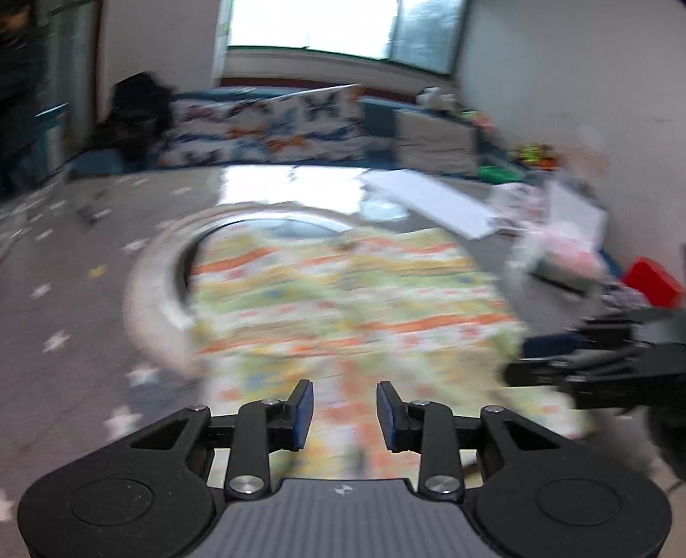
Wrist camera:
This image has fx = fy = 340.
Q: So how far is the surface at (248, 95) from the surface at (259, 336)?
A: 74.0 in
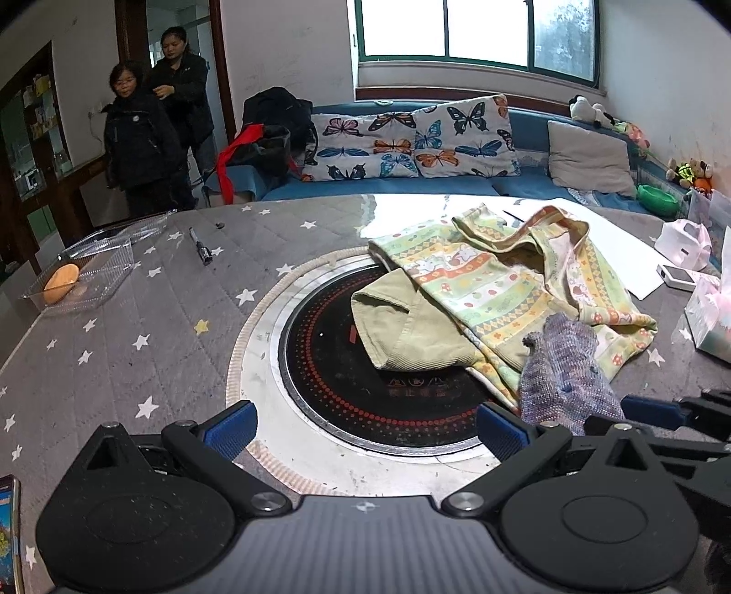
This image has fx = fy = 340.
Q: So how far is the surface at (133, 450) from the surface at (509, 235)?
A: 15.1 in
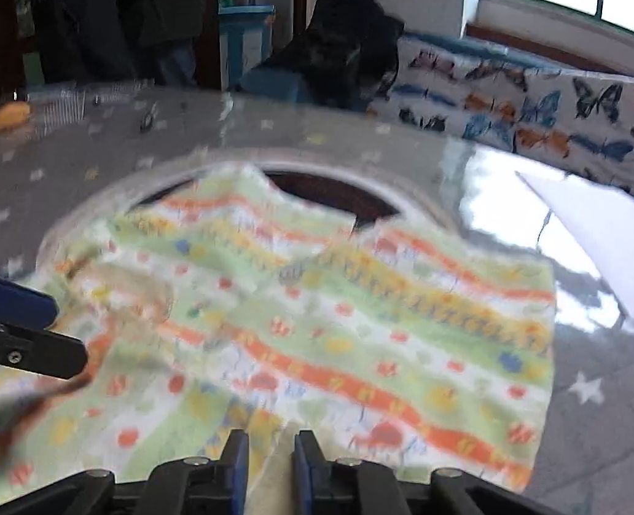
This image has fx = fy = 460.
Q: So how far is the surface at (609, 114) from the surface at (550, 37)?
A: 34.3 in
